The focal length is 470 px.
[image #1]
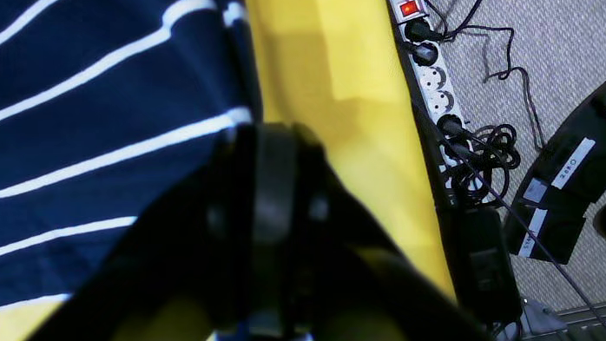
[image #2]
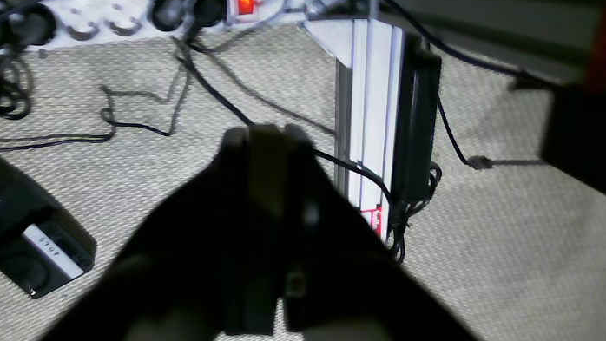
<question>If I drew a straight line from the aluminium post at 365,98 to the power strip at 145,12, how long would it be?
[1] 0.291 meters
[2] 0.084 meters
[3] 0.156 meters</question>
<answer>[1] 0.291 meters</answer>
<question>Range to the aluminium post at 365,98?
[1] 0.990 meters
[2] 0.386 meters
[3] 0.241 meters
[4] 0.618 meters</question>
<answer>[4] 0.618 meters</answer>
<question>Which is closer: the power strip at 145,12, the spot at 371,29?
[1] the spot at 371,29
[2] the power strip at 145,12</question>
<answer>[2] the power strip at 145,12</answer>
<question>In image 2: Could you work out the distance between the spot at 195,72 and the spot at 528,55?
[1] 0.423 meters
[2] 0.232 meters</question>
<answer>[1] 0.423 meters</answer>
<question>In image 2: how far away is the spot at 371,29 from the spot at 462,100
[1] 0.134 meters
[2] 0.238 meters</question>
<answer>[2] 0.238 meters</answer>
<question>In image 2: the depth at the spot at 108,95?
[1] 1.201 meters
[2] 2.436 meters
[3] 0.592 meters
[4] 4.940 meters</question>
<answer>[3] 0.592 meters</answer>
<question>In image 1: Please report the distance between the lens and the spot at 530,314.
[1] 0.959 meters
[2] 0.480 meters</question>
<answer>[1] 0.959 meters</answer>
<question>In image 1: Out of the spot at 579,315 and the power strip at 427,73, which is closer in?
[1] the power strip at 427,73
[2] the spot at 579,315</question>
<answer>[1] the power strip at 427,73</answer>
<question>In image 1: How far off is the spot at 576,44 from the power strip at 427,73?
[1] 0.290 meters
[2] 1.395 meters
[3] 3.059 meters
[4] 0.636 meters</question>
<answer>[1] 0.290 meters</answer>
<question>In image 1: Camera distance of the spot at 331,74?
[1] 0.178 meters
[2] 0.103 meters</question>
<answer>[1] 0.178 meters</answer>
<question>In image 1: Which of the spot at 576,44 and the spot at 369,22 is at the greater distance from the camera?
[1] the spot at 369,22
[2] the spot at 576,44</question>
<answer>[2] the spot at 576,44</answer>
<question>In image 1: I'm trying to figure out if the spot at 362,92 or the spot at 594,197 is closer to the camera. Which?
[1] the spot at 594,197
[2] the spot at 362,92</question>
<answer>[2] the spot at 362,92</answer>
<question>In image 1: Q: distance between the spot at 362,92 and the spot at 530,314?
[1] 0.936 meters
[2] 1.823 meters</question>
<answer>[1] 0.936 meters</answer>
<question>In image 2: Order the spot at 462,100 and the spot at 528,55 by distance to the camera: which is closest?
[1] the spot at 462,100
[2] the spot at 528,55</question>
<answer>[2] the spot at 528,55</answer>
